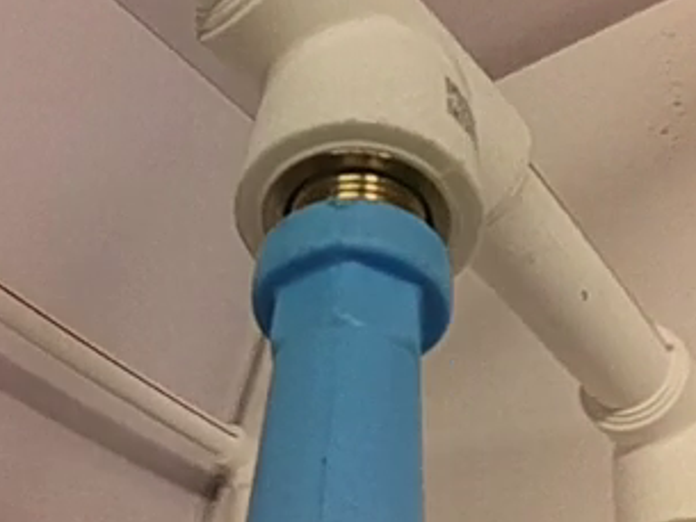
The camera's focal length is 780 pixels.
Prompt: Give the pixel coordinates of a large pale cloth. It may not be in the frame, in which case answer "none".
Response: none

Prompt: In three-dimensional space, how far apart are the tee fitting at pixel (377,137) and the surface at (313,302)? Round it. It may not be in the frame, in which case answer "none".
Response: approximately 3 cm

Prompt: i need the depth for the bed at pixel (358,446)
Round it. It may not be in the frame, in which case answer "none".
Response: none

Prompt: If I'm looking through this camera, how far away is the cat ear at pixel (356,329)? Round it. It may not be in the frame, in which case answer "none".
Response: none

Prompt: How far is the surface at (368,395) from where the picture was taken? Round it.
Response: approximately 9 cm

Prompt: depth check: the surface at (336,14) beyond the surface at (455,23)? True or false?
Response: false

